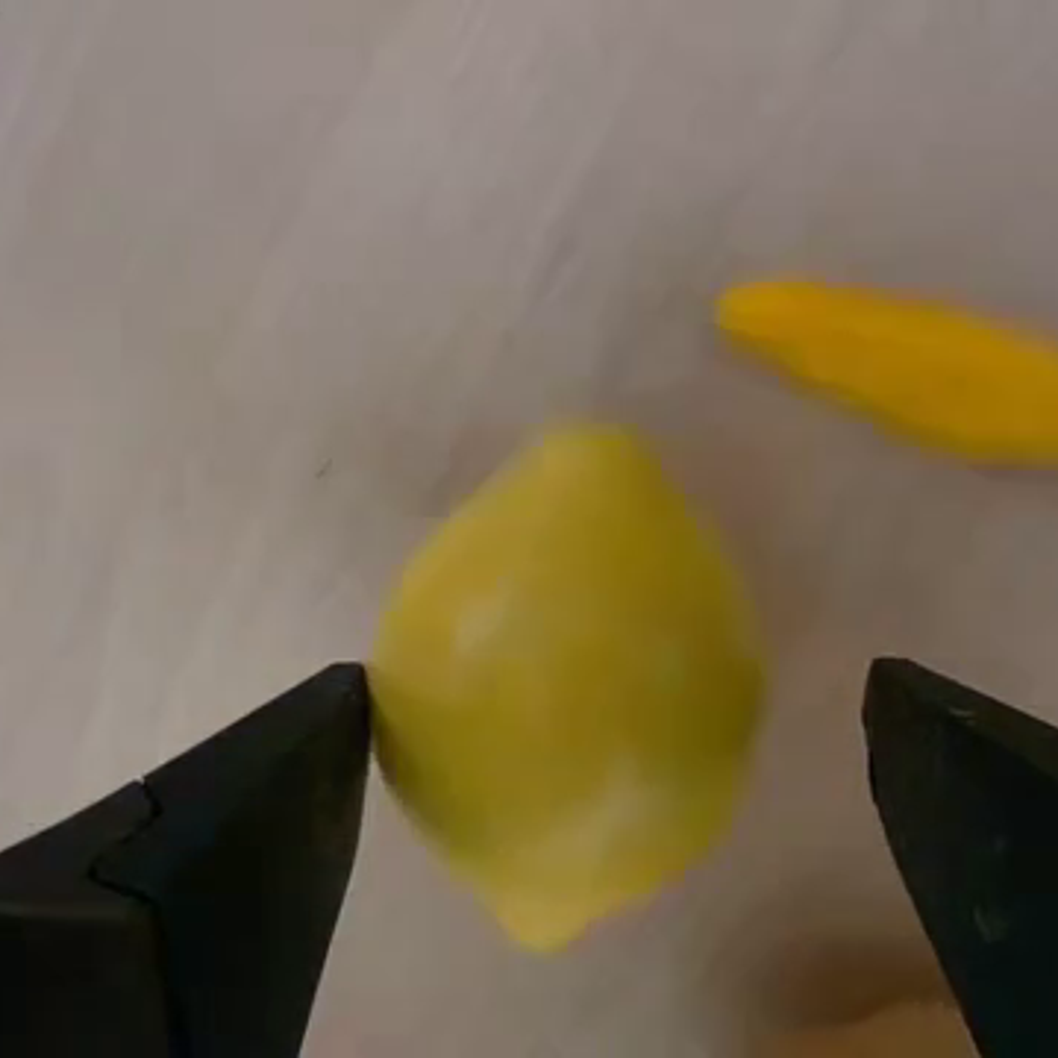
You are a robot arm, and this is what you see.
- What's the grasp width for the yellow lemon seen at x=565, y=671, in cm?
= 4.5
